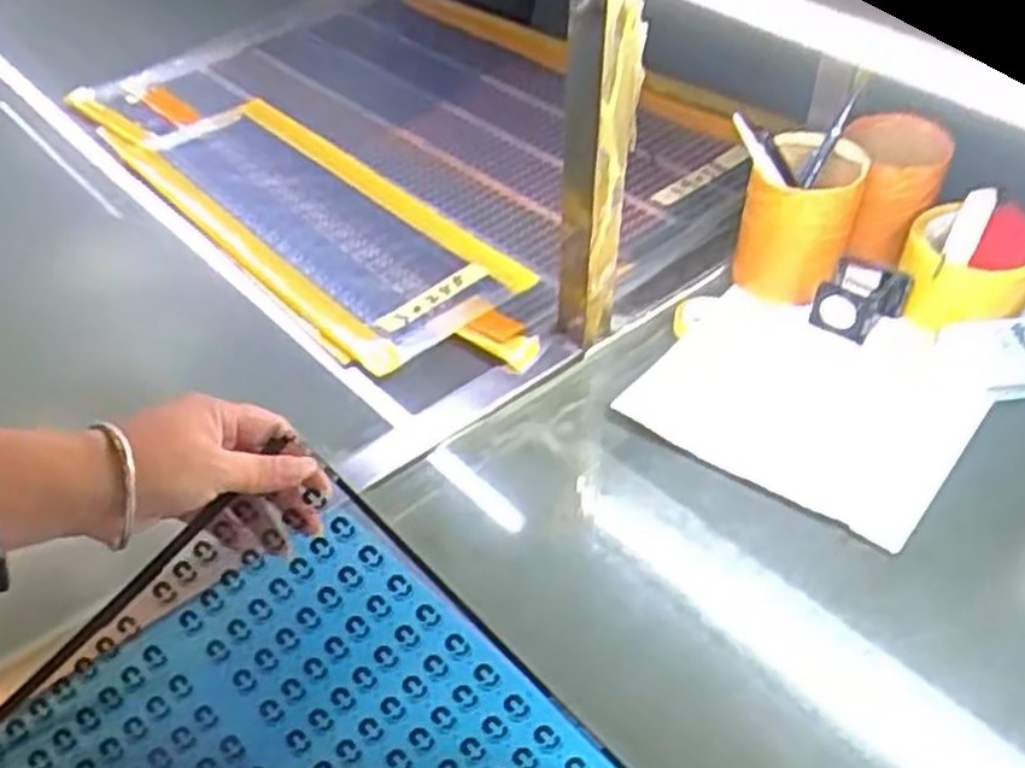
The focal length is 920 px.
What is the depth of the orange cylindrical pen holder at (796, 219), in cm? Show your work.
Endpoints: (818, 133), (782, 304)
Actual span: about 13.7 cm
Apparent span = sqrt((818 - 782)^2 + (304 - 133)^2) = 175 px
Depth = focal length * actual span / apparent span = 920 * 13.7 / 175 = 72.0 cm
